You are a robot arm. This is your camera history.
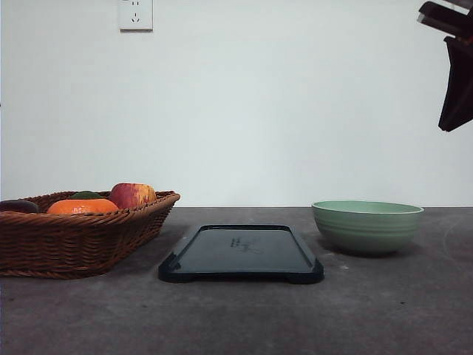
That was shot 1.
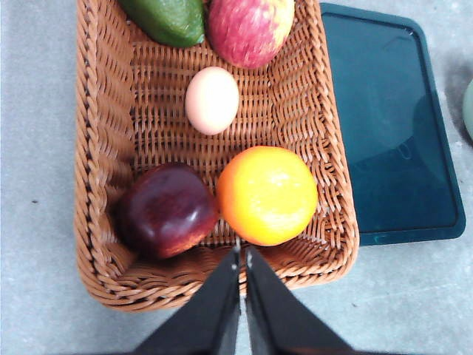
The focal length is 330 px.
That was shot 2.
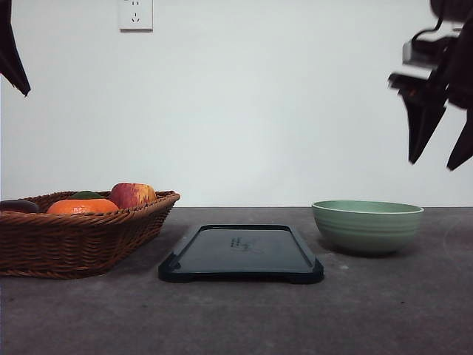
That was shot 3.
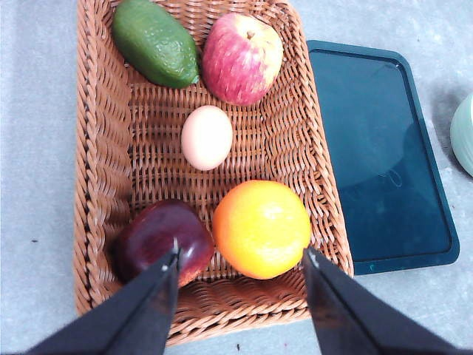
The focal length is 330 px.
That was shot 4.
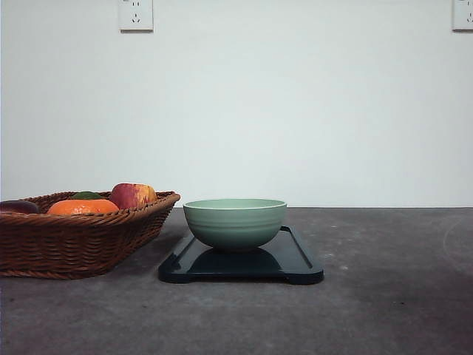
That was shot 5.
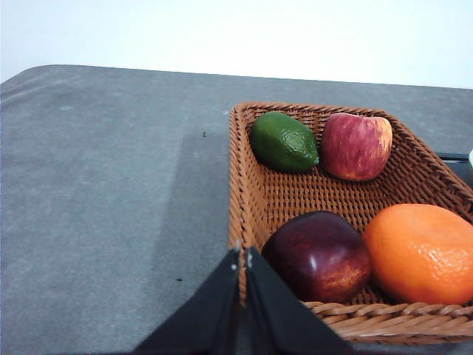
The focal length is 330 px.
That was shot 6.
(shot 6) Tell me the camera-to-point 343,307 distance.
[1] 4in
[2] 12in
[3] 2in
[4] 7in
4
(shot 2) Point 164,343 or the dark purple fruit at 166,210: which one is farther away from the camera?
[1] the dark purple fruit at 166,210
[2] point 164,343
1
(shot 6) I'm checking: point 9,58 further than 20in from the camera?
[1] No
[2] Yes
2
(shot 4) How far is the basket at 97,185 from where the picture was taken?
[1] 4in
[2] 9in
2
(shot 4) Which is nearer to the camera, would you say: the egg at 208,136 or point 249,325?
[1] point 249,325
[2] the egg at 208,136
1
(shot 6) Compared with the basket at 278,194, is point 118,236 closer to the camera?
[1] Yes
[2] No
1
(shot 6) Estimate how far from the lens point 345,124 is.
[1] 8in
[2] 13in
2
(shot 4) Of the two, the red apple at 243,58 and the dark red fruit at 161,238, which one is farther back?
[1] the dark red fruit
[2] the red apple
2
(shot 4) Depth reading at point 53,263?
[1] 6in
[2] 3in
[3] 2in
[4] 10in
4
